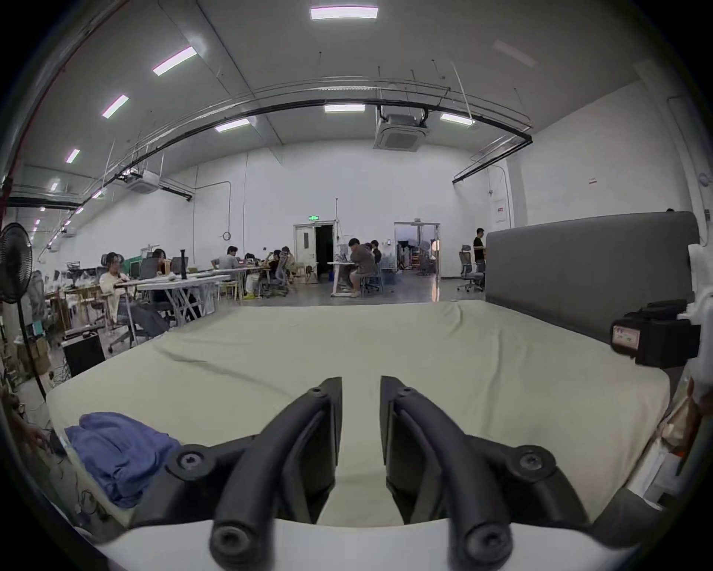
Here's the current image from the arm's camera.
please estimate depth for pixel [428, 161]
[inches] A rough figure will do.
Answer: 269 inches
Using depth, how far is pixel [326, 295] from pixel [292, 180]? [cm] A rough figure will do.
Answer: 467 centimetres
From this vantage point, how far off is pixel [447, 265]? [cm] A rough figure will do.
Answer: 739 centimetres
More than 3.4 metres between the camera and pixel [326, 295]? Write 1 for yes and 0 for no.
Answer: 1
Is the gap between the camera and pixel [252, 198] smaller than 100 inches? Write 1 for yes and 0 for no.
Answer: 0
